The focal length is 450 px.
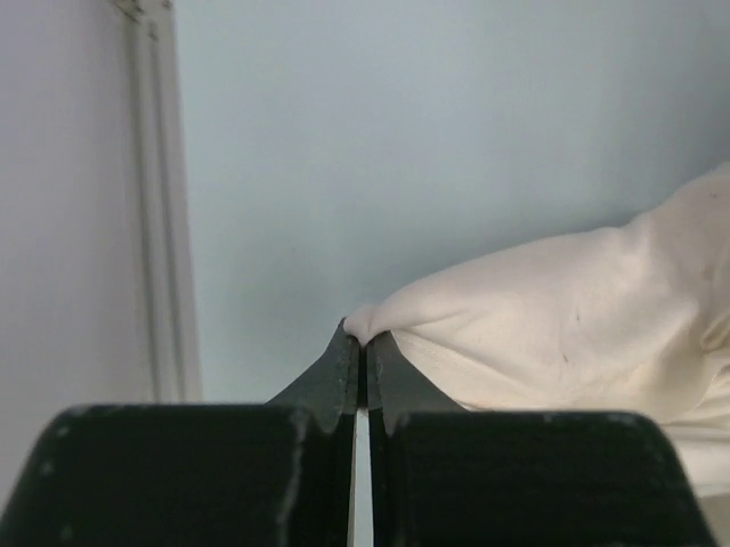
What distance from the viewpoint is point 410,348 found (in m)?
0.29

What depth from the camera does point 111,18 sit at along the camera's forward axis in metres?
0.50

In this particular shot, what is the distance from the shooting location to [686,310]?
0.33 m

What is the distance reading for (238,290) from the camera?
1.452ft

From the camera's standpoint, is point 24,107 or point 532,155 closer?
point 24,107

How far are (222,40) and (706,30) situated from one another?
1.723 ft

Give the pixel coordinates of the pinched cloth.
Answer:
(536, 320)

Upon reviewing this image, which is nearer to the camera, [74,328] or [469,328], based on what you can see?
[469,328]

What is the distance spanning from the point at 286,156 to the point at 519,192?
0.24 m

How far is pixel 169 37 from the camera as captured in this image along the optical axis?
19.62 inches

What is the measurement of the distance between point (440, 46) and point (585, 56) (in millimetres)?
157

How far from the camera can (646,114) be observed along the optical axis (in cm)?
46.8

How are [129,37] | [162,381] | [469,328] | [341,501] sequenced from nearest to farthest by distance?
1. [341,501]
2. [469,328]
3. [162,381]
4. [129,37]

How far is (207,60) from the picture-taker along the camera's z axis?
0.48 meters

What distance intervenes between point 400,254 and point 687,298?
0.24m

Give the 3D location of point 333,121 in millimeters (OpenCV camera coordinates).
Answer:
(-37, -163, 464)

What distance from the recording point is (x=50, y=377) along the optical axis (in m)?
0.34

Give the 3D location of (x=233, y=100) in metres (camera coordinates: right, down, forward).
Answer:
(-0.144, -0.187, 0.469)
